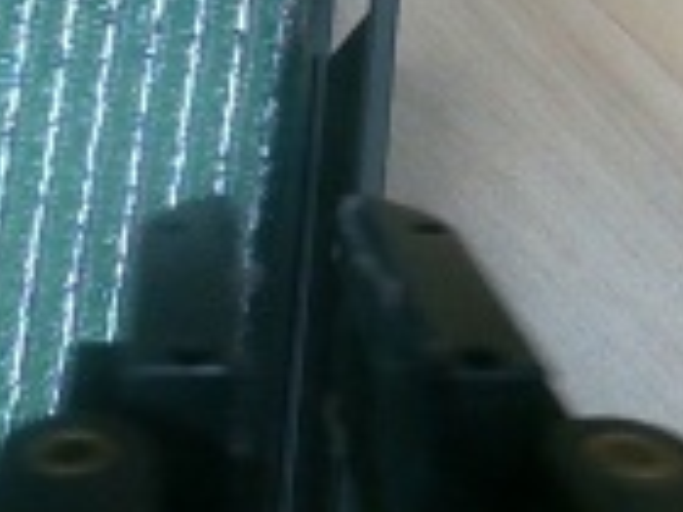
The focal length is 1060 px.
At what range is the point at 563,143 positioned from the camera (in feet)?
0.594

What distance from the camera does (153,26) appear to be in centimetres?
13.9

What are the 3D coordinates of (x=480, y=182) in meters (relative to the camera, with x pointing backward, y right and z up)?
(-0.178, 0.022, 0.012)

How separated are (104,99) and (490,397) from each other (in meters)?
0.079

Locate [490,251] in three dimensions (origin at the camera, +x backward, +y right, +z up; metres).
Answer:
(-0.177, 0.023, 0.001)

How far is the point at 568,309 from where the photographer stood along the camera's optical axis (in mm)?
180

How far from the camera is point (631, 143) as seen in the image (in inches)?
7.23

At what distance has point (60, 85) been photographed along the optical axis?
0.137 m

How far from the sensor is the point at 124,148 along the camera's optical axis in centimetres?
13.8

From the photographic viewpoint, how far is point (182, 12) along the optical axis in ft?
0.456

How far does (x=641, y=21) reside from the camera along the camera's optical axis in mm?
185

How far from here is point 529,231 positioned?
0.587ft

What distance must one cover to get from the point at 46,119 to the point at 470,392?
0.265 ft

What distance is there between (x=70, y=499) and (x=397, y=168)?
11.6cm

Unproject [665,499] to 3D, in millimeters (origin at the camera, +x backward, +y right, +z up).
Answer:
(-71, 20, -15)

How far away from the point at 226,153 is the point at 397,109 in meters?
0.045
